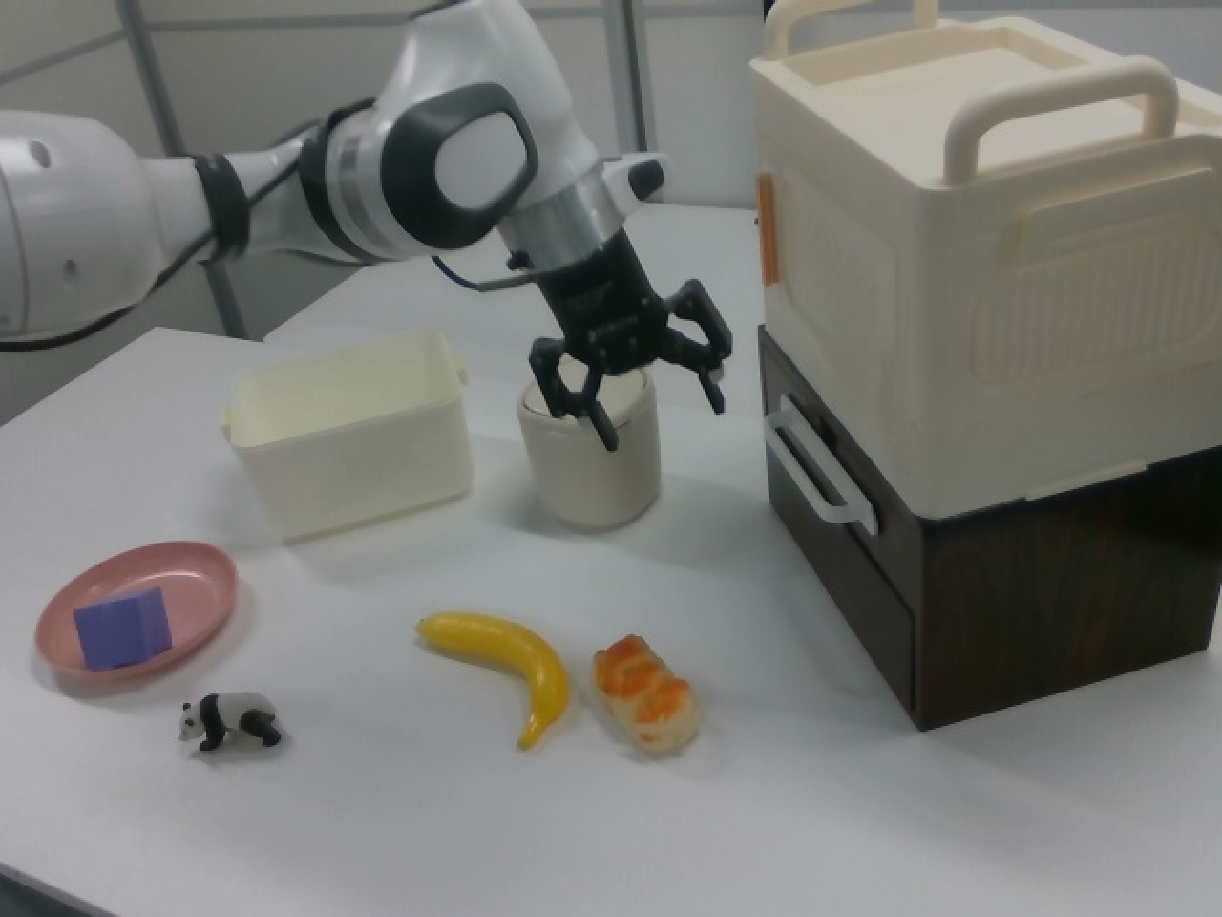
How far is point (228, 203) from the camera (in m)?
0.72
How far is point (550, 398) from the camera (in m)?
0.89
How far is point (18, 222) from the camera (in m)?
0.53
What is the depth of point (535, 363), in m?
0.88
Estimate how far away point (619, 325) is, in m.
0.85
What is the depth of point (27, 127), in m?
0.55
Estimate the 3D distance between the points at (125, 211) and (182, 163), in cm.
15.4
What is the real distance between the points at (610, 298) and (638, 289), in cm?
2.5
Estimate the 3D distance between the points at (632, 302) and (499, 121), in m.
0.17
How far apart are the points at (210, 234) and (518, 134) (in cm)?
19.9
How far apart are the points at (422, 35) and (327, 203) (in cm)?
12.0
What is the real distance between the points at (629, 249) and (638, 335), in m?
0.06
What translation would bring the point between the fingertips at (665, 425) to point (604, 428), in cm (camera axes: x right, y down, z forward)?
-4.8, 0.3, -0.5
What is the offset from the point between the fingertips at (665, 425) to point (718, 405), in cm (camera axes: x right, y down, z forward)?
3.9, -1.4, -2.7
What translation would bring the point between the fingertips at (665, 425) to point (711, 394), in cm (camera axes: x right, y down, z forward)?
3.3, -2.2, -3.2
